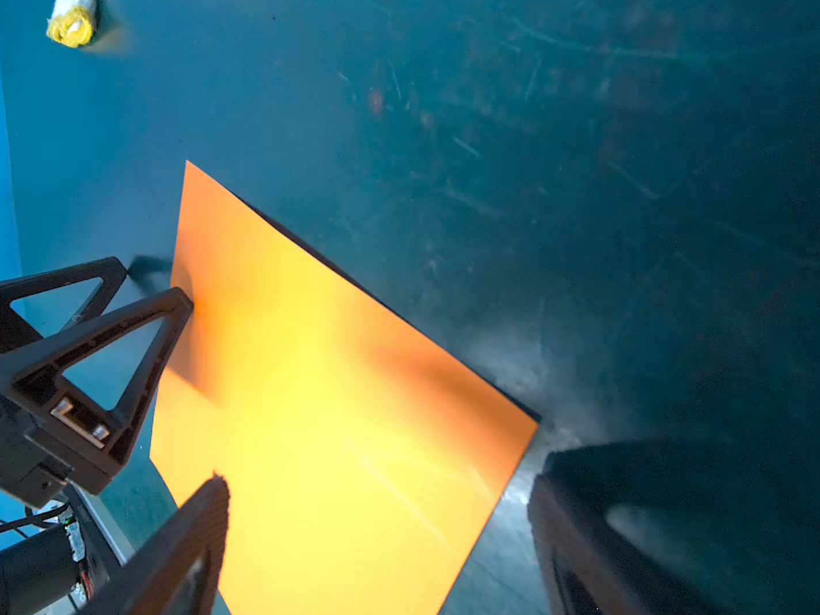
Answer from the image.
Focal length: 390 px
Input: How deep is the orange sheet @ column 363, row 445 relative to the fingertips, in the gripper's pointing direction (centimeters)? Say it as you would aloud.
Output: three centimetres
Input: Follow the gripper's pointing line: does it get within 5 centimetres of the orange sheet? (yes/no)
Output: yes
